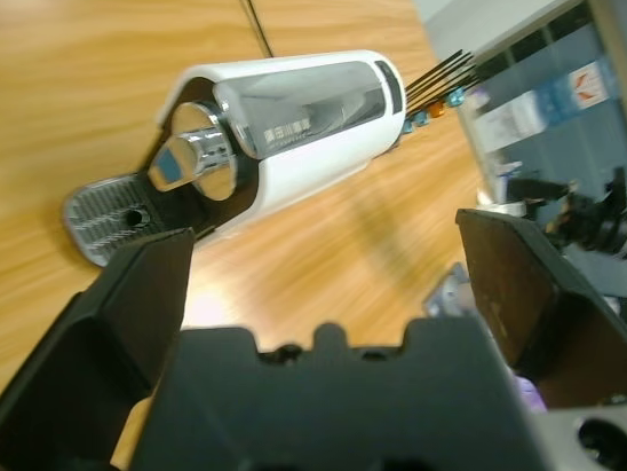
<question>Estimate how far from the lens point <97, 95> is. Give it in cm.</question>
<answer>36.4 cm</answer>
<question>Depth reading at point <595, 351>, in cm?</question>
<answer>6.5 cm</answer>
<question>Could you estimate how much farther point <124, 150> is from the camera than point <189, 462>, in cm?</question>
<answer>32.6 cm</answer>
<question>I'm wondering how far point <595, 351> is from point <97, 95>. Give it in cm.</question>
<answer>44.3 cm</answer>
<question>Estimate how far from the lens point <15, 79> is. Give it in cm.</question>
<answer>32.0 cm</answer>
<question>Tell me the distance from the viewpoint to point <47, 414>. Give it in cm.</question>
<answer>6.1 cm</answer>
<question>What's the depth to point <493, 92>, in cm?</question>
<answer>213.2 cm</answer>
<question>How far is point <15, 79> located from point <47, 414>, in cm?</question>
<answer>38.8 cm</answer>
